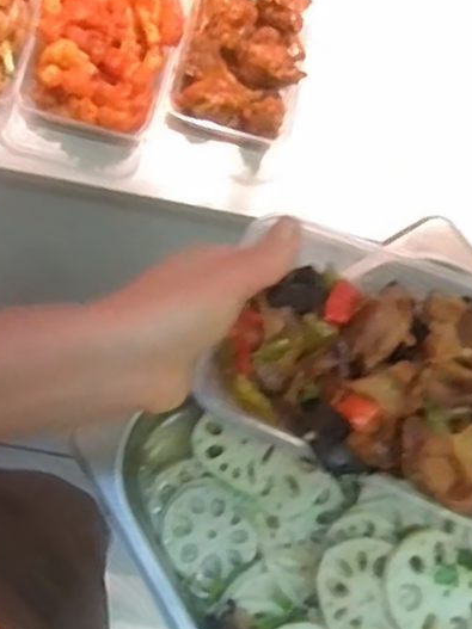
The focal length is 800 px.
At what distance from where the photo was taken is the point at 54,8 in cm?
59.8

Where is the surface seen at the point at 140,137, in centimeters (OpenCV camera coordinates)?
(-7.8, -14.2, 62.7)

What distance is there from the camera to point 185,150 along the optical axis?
644 millimetres

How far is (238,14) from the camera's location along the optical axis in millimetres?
657

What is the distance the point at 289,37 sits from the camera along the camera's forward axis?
66.2cm

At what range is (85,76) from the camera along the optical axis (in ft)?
1.949

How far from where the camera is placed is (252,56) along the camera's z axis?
637 mm

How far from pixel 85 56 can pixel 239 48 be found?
0.131 meters

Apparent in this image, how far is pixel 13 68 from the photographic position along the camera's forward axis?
60.2cm

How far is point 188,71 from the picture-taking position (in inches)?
25.36

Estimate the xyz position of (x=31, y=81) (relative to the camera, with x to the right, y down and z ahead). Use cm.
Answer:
(-16.0, -18.2, 60.2)

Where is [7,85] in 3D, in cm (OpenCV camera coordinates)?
(-17.7, -17.8, 59.6)

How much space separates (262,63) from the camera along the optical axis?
0.638 metres
